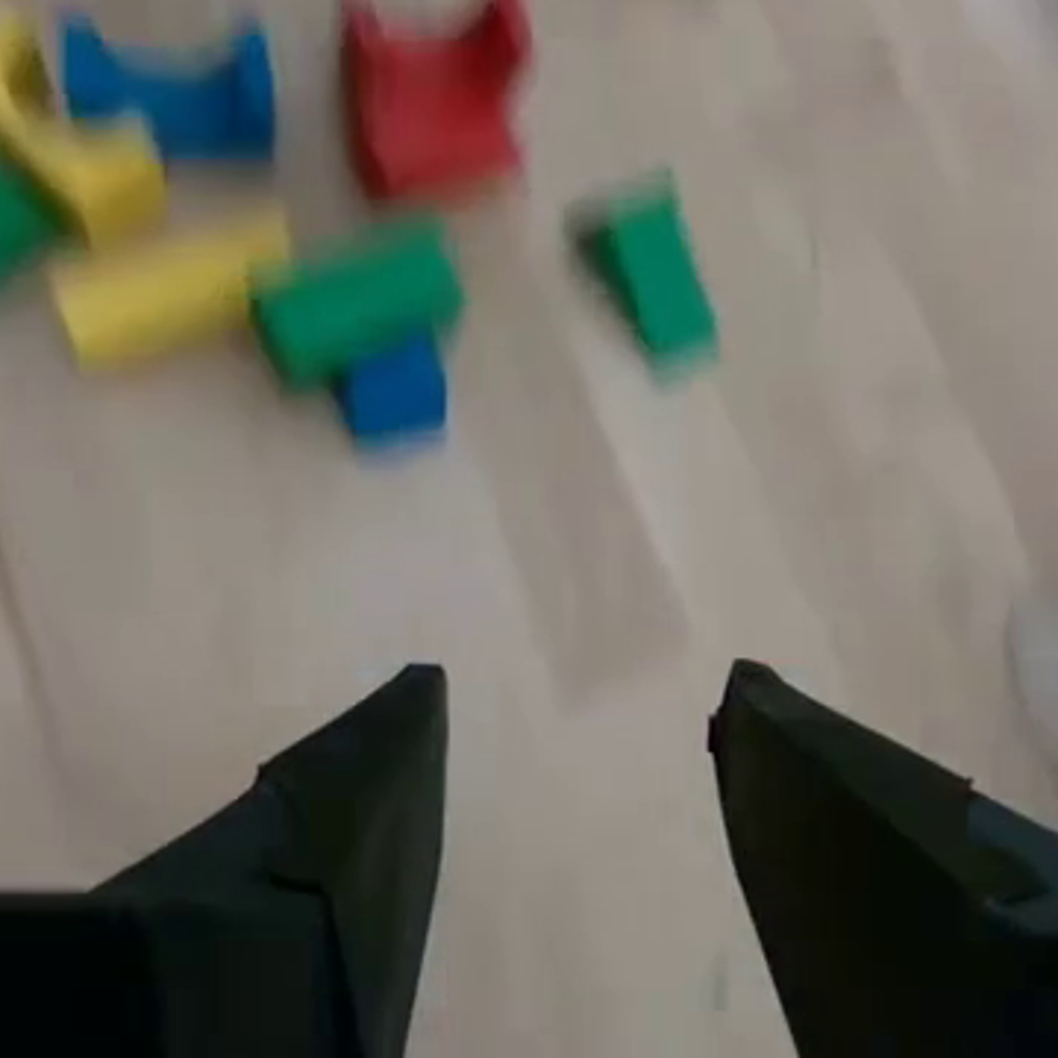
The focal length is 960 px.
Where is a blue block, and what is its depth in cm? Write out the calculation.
Location: (207, 107)
Edges: (63, 85), (272, 93)
Size in the image = √((272 − 63)² + (93 − 85)²) = 209 px
True size ≈ 6.0 cm
Distance = focal length × true size ÷ size in the image = 960 × 6.0 ÷ 209 = 27.6 cm
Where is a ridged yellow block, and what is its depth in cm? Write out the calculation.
Location: (148, 298)
Edges: (165, 241), (190, 341)
Size in the image = √((190 − 165)² + (341 − 241)²) = 103 px
True size ≈ 3.0 cm
Distance = focal length × true size ÷ size in the image = 960 × 3.0 ÷ 103 = 28.0 cm
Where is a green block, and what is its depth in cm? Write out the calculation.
Location: (342, 304)
Edges: (262, 342), (449, 266)
Size in the image = √((449 − 262)² + (342 − 266)²) = 202 px
True size ≈ 6.1 cm
Distance = focal length × true size ÷ size in the image = 960 × 6.1 ÷ 202 = 29.0 cm
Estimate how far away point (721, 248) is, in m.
0.351
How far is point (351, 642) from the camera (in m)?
0.285
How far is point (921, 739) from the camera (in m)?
0.321
